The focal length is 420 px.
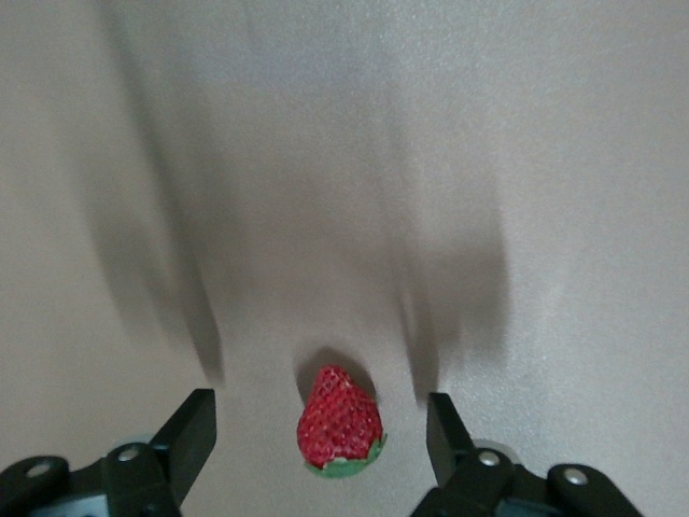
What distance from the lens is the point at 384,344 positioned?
15.3 centimetres

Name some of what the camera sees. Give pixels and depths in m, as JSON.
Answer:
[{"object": "red strawberry", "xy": [339, 423], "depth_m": 0.140}]

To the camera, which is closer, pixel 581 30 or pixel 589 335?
pixel 581 30

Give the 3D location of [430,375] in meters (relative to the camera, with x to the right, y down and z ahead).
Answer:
(0.030, 0.042, 0.154)

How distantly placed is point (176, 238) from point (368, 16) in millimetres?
100

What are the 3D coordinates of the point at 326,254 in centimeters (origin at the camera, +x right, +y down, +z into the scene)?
(-0.7, -0.3, 14.8)

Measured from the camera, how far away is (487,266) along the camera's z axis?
142 mm

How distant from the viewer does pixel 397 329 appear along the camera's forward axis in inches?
5.96

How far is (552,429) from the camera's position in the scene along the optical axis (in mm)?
153

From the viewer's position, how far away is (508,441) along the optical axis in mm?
157

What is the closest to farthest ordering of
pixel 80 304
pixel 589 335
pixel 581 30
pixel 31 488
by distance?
pixel 31 488
pixel 581 30
pixel 589 335
pixel 80 304

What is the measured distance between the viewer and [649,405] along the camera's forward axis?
14.7 centimetres

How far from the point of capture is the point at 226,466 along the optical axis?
17.6cm

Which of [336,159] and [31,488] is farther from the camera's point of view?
[336,159]

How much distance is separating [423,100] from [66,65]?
0.401 ft

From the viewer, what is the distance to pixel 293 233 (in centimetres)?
14.7

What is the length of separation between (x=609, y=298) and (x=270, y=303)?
0.118 metres

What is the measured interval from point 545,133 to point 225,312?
4.98 inches
